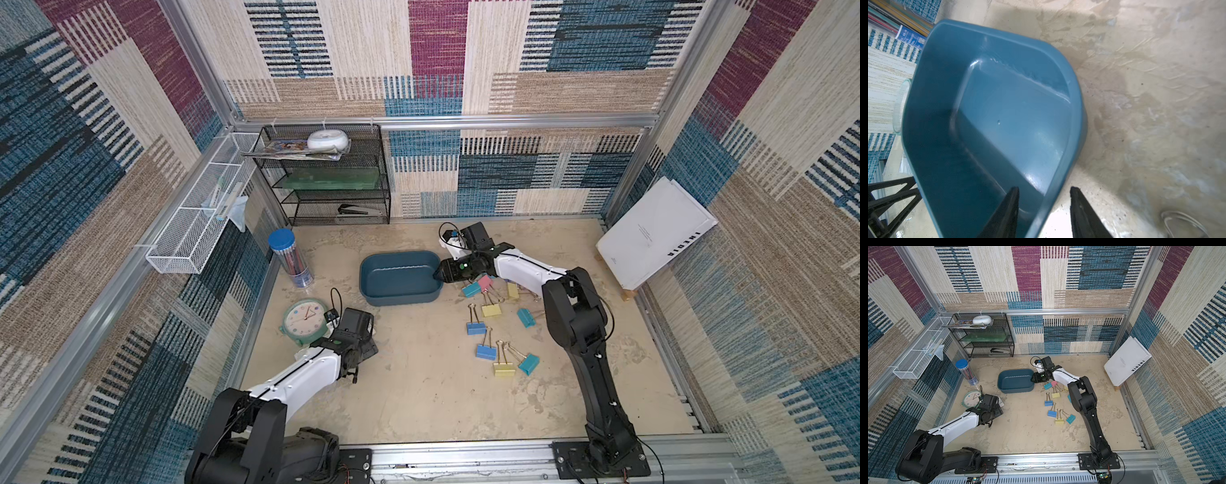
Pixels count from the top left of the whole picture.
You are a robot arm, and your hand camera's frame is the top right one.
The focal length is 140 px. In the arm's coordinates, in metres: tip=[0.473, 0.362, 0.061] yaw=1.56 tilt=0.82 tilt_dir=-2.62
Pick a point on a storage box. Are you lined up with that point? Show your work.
Storage box: at (1000, 104)
Where the gripper would land if lowered straight down: (1046, 196)
Gap right in the image ≈ -0.093 m
Gap up in the image ≈ 0.089 m
Image right, in the arm's axes = (cos(yaw), sin(yaw)) = (cos(1.56), sin(1.56)) = (0.011, 1.000)
Image up, in the arm's axes = (-sin(yaw), cos(yaw)) = (-1.000, 0.011)
Move = gap right × image right + gap up × image up = -0.093 × (0.011, 1.000) + 0.089 × (-1.000, 0.011) = (-0.090, -0.092) m
Goal = tip + move = (0.473, 0.362) + (-0.090, -0.092) = (0.383, 0.270) m
Distance to move = √((-0.090)² + (-0.092)²) = 0.129 m
Lined up (within 0.02 m)? 0.129 ≥ 0.02, so no
